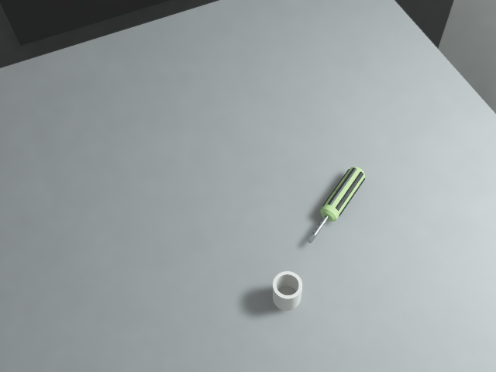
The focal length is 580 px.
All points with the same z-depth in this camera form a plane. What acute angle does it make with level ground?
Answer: Roughly 33 degrees
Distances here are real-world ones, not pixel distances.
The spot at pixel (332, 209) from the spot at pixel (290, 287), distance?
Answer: Roughly 10.1 cm
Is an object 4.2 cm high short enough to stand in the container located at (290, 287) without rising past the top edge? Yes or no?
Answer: No
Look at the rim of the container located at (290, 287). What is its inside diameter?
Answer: Roughly 2.3 cm
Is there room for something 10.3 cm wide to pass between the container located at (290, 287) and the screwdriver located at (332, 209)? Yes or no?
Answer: No
